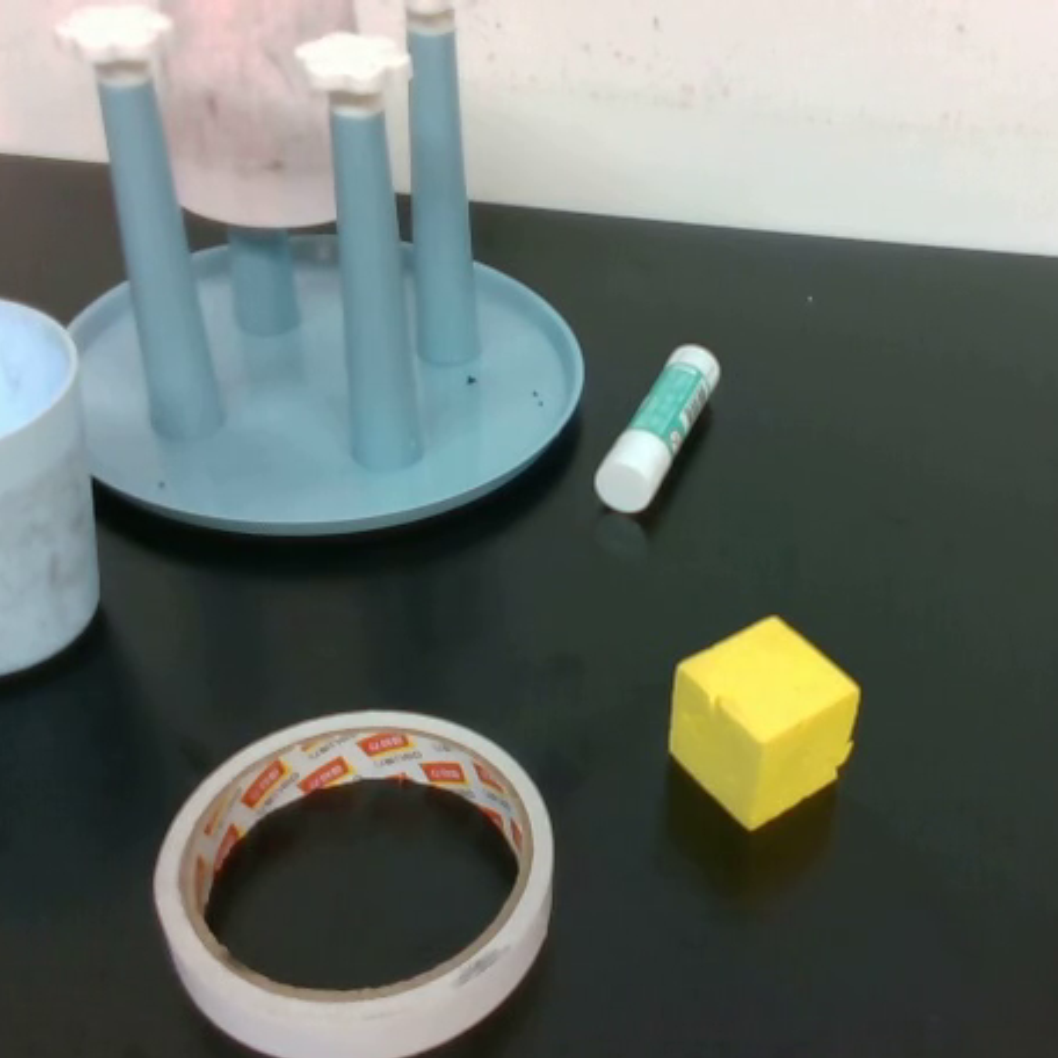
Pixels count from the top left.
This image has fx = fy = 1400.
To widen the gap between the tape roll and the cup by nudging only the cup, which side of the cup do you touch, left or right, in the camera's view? right
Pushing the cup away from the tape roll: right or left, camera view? left
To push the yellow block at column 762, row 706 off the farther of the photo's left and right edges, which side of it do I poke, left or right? right
